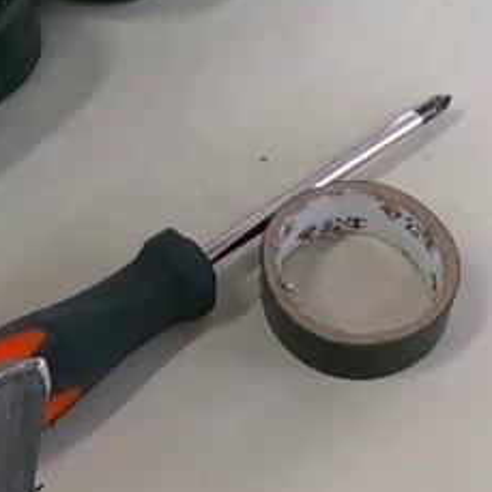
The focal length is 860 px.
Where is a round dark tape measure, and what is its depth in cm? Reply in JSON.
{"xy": [346, 207], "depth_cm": 23.3}
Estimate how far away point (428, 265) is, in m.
0.227
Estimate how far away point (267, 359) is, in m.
0.221
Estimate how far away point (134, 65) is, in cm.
26.8
